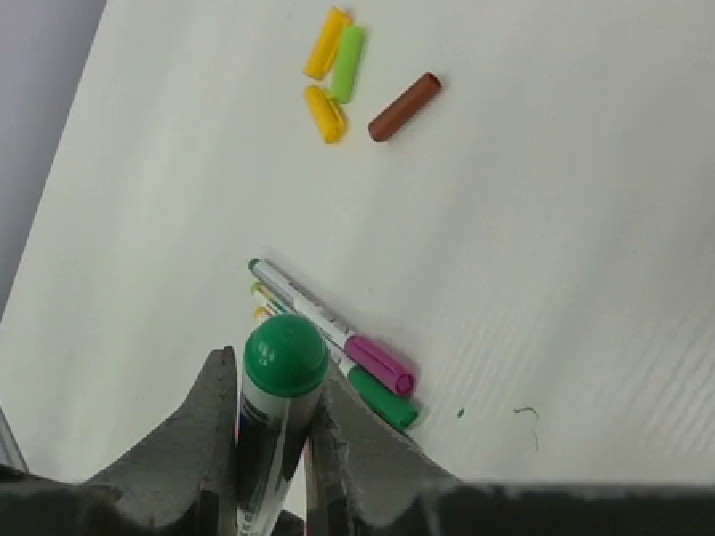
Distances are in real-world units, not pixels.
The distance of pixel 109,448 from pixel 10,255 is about 0.362 metres.
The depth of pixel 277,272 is 0.394 metres.
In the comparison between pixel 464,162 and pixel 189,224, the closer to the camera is pixel 464,162.
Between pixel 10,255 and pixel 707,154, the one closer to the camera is pixel 707,154.
